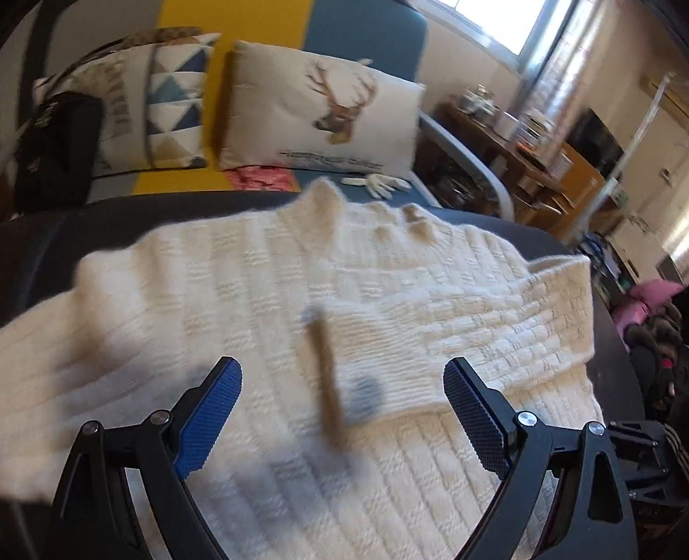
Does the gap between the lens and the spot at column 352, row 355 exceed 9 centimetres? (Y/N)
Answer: Y.
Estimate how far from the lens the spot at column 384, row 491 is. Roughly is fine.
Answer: 12 centimetres.
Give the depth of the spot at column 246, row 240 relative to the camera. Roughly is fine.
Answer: 18 centimetres.
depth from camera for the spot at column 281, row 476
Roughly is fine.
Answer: 11 centimetres.
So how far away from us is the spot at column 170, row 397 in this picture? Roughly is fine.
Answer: 11 centimetres.
